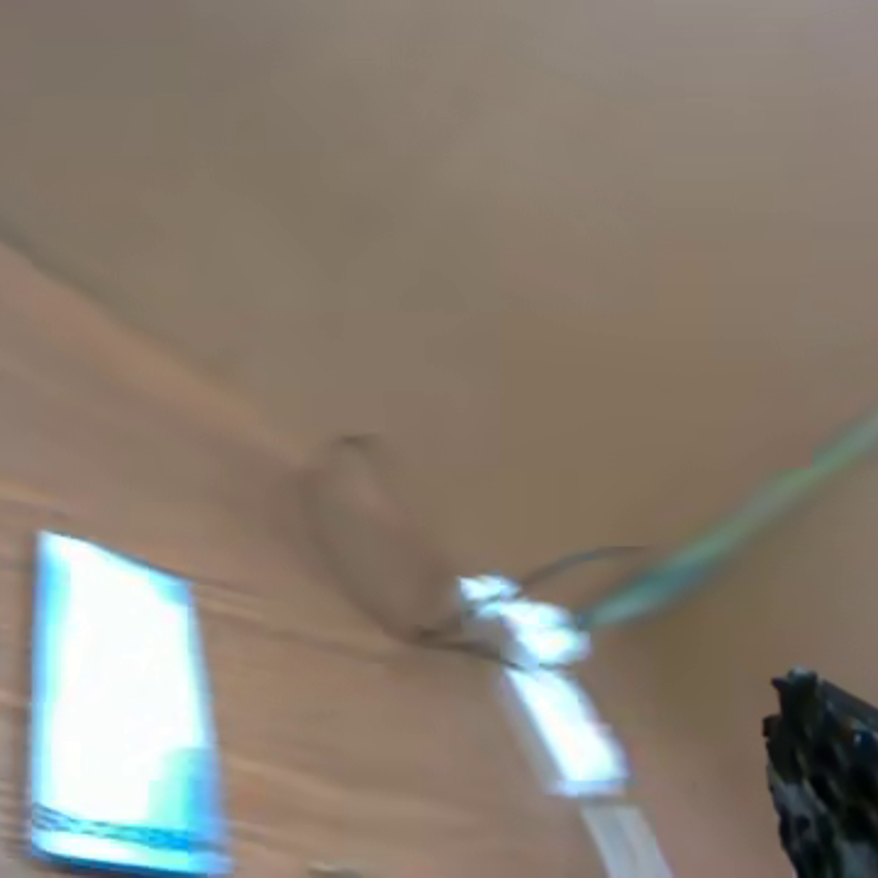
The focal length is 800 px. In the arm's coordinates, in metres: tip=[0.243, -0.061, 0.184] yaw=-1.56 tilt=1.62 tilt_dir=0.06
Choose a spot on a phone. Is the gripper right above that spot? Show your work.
Phone: at (125, 752)
Going straight down, the gripper lands: below the image
Offset right in the image ≈ 0.061 m
Offset up in the image ≈ 0.166 m
Image right, in the arm's axes = (cos(yaw), sin(yaw)) = (cos(-1.56), sin(-1.56)) = (0.011, -1.000)
Image up, in the arm's axes = (-sin(yaw), cos(yaw)) = (1.000, 0.011)
Move = offset right * image right + offset up * image up = 0.061 * (0.011, -1.000) + 0.166 * (1.000, 0.011) = (0.167, -0.059) m
Goal = tip + move = (0.243, -0.061) + (0.167, -0.059) = (0.410, -0.120) m
Length of the move = sqrt(0.167^2 + (-0.059)^2) = 0.177 m
Lined up (within 0.02 m)? 0.177 >= 0.02, so no
